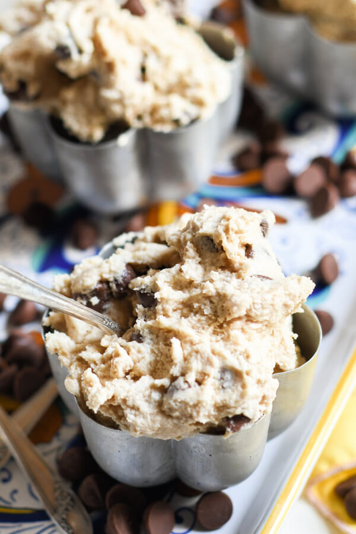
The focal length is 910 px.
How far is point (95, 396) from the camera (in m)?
0.266
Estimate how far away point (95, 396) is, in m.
0.267
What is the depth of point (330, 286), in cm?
36.8
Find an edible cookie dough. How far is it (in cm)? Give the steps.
Location: (183, 325)
Opposite edges: (72, 391), (278, 268)
Apparent span = sqrt((278 - 72)^2 + (391 - 268)^2) = 240 px
Actual span ≈ 7.4 cm
Depth = focal length * actual span / apparent span = 910 * 7.4 / 240 = 28.1 cm
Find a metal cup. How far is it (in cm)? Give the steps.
Location: (298, 375)
Opposite edges: (277, 435), (313, 312)
Apparent span = sqrt((313 - 277)^2 + (435 - 312)^2) = 128 px
Actual span ≈ 4.2 cm
Depth = focal length * actual span / apparent span = 910 * 4.2 / 128 = 29.9 cm
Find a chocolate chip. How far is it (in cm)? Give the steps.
Location: (126, 498)
Opposite edges: (107, 493), (146, 503)
Apparent span = sqrt((146 - 107)^2 + (503 - 493)^2) = 40 px
Actual span ≈ 1.3 cm
Depth = focal length * actual span / apparent span = 910 * 1.3 / 40 = 29.6 cm
